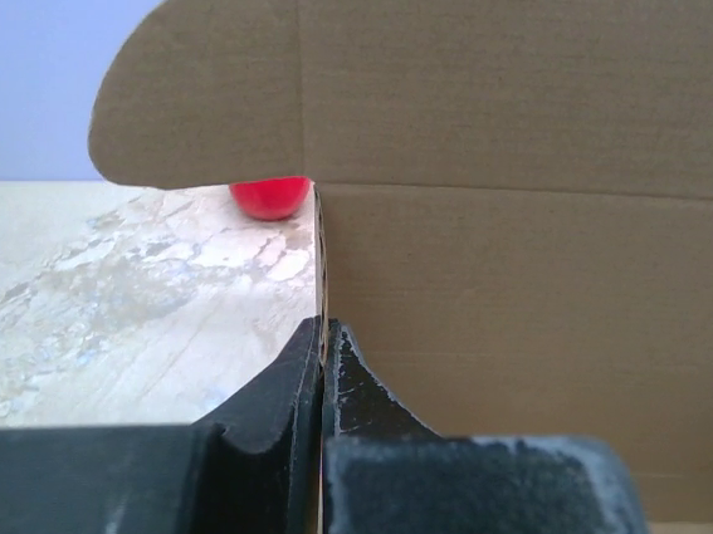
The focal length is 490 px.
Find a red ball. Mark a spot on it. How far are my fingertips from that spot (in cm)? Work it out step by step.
Where the fingertips would meet: pixel (329, 336), depth ≈ 14.8 cm
Red ball: pixel (268, 200), depth ≈ 43.5 cm
Ahead = object depth - fingertip depth = 43.5 - 14.8 = 28.7 cm
Right of the fingertips ≈ -7.0 cm
Down from the fingertips ≈ -7.3 cm
Total distance = sqrt(ahead^2 + right^2 + down^2) = sqrt(28.7^2 + (-7.0)^2 + (-7.3)^2) = 30.4 cm
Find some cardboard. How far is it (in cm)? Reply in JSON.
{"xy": [517, 128], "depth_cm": 13.7}
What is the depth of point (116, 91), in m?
0.117
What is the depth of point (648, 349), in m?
0.195
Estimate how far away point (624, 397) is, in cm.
21.6
